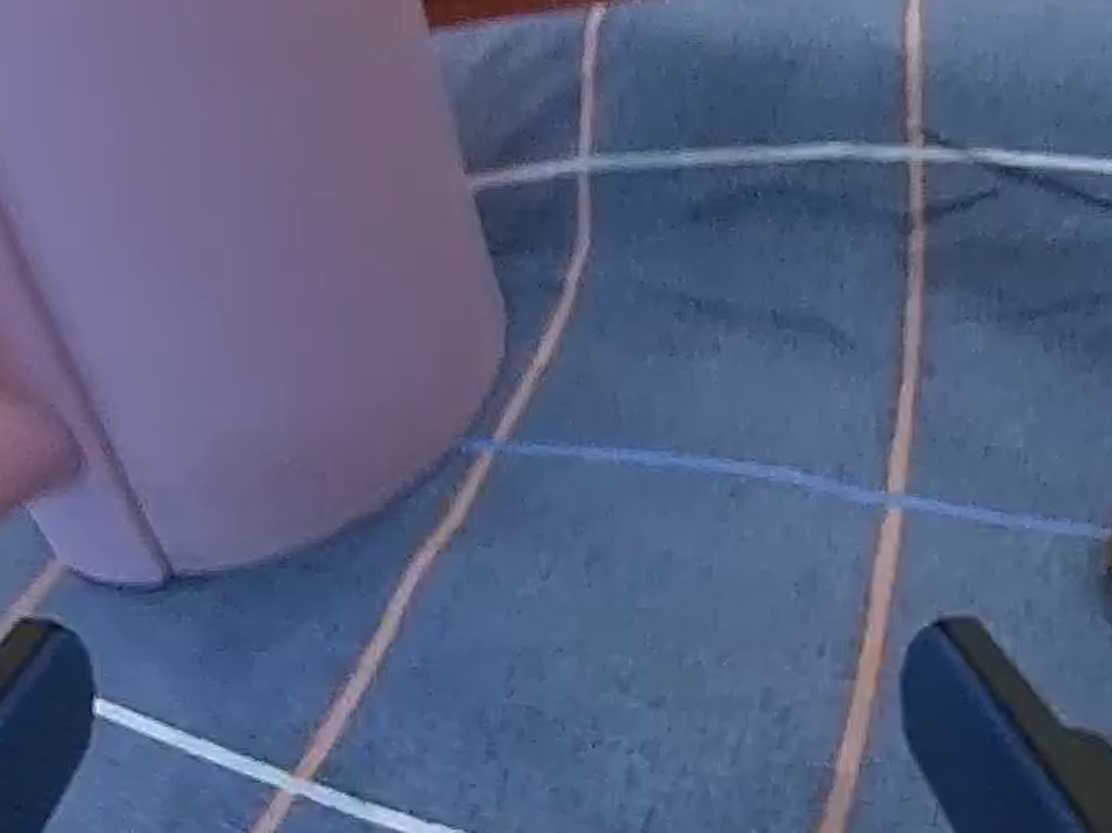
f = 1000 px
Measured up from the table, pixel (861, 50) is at five centimetres.
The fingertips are four centimetres off the table.
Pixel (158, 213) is eight centimetres above the table.
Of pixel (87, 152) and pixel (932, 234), pixel (932, 234) is lower.
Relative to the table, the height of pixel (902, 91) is five centimetres.
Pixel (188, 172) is eight centimetres above the table.
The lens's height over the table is fifteen centimetres.
